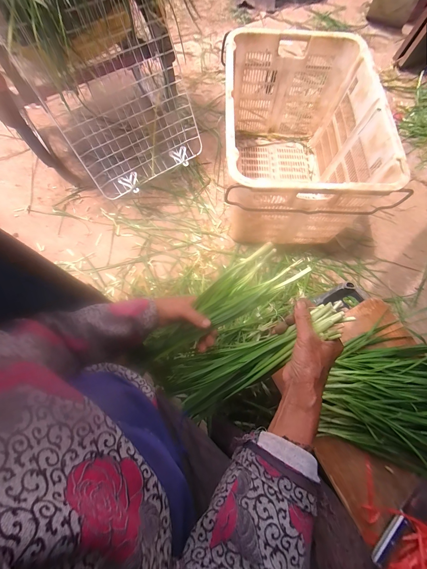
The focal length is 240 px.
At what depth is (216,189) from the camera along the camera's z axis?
107.4 cm

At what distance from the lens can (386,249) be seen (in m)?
1.006

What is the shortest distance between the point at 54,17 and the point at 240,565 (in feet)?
3.597

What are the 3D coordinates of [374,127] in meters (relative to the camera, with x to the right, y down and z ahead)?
(0.515, -0.501, 0.756)

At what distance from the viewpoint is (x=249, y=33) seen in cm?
84.6

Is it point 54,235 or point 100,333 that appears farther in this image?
point 54,235

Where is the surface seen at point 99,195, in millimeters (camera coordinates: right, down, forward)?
(-501, -393, 1044)

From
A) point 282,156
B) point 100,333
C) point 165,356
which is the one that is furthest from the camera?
point 282,156

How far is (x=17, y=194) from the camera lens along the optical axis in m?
1.027

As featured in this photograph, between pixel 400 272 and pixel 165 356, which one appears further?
pixel 400 272

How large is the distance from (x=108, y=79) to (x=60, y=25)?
10.10 inches

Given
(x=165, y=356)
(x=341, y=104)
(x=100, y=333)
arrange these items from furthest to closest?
(x=341, y=104) → (x=165, y=356) → (x=100, y=333)

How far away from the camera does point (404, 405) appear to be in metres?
0.472

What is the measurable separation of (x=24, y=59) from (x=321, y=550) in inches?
48.50

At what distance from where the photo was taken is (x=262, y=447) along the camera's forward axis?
28.9 centimetres

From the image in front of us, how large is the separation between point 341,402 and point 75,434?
0.485m

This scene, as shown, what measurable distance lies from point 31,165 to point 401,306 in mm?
1666

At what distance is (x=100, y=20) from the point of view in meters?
0.670

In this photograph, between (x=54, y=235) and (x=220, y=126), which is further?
(x=220, y=126)

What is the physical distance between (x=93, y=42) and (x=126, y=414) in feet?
3.250

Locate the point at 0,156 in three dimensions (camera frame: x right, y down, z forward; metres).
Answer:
(-0.987, -0.595, 1.098)

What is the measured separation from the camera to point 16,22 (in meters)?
0.564

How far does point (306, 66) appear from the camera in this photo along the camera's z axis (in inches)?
37.06
